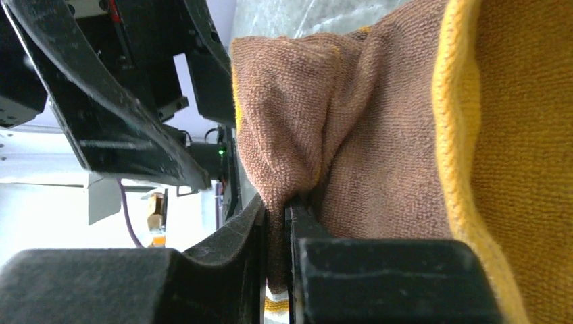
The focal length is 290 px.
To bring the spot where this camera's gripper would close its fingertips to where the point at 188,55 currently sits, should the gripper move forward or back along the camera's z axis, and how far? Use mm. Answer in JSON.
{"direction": "forward", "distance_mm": 70}

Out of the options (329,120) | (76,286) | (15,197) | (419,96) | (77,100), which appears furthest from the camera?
(15,197)

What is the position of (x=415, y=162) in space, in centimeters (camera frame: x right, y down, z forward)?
(4.2, 0.1, 10.0)

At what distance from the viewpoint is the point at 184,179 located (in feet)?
0.55

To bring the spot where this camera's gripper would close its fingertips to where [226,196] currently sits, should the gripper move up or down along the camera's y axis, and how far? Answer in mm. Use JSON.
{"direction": "down", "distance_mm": 39}

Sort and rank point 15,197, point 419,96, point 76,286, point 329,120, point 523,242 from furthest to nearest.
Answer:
point 15,197 > point 329,120 > point 419,96 > point 523,242 > point 76,286

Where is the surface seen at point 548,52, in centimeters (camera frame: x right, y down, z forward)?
(6.8, -2.9, 7.7)

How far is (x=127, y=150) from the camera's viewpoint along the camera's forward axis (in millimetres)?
181

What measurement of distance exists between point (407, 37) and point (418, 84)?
1.8 centimetres

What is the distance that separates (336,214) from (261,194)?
3.6 centimetres

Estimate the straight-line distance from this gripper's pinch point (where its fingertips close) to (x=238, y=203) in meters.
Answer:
0.30

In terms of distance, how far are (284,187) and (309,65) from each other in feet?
0.16

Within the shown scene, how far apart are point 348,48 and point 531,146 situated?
0.07m

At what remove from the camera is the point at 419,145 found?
0.10 m

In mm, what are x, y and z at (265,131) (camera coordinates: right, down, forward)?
(-11, -12, 121)

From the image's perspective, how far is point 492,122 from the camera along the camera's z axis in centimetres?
8.5

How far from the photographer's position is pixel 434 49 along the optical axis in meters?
0.10

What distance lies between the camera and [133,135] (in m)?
0.17

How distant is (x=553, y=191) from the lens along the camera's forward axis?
7.4 centimetres

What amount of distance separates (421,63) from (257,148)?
0.07 m

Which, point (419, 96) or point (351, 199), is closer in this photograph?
point (419, 96)

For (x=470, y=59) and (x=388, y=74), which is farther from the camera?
(x=388, y=74)

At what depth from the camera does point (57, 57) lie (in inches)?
5.57

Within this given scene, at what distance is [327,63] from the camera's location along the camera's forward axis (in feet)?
0.38

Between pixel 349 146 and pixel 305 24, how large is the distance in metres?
0.15

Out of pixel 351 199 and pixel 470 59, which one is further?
pixel 351 199

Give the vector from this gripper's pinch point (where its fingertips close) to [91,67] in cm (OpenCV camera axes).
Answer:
(-9.8, -6.7, 0.1)
